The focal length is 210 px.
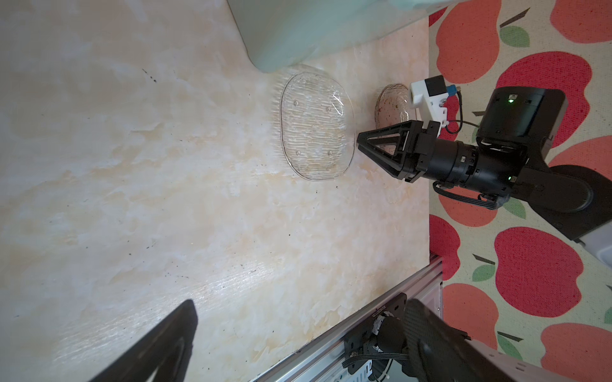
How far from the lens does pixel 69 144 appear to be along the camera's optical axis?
179mm

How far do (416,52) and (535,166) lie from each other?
1.242ft

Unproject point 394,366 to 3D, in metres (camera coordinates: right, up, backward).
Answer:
(0.207, -0.372, -0.474)

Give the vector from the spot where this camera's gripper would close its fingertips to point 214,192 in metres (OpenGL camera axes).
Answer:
(-0.100, 0.045, -0.154)

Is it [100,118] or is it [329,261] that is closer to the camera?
[100,118]

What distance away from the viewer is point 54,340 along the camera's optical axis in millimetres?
177

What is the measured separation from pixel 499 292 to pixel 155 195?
2.444ft

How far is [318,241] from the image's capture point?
0.342 m

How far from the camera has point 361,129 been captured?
39.7 cm

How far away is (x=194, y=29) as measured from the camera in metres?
0.231

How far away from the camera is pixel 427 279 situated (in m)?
0.572

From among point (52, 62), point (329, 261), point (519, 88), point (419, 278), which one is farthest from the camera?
point (419, 278)

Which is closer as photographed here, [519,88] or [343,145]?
[519,88]

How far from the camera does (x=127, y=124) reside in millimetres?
200

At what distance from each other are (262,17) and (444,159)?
27.3cm

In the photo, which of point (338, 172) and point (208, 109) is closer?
point (208, 109)

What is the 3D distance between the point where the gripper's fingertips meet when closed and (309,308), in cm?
27.4

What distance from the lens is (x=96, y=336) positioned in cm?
19.1

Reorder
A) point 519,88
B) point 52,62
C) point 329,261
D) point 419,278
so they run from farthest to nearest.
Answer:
1. point 419,278
2. point 329,261
3. point 519,88
4. point 52,62

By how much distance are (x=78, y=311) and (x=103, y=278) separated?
0.094 feet

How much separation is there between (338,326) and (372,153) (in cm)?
28.8

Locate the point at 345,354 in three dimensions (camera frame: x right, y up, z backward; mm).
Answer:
(80, -283, -387)

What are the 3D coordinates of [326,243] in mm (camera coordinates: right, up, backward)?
(41, -86, -353)

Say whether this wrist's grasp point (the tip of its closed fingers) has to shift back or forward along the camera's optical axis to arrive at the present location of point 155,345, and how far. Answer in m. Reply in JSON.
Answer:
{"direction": "back", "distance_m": 0.026}

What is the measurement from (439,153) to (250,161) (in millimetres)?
253

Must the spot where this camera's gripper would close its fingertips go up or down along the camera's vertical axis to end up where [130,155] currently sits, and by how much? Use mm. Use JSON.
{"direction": "up", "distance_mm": 78}

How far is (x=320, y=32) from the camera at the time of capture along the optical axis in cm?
18.8
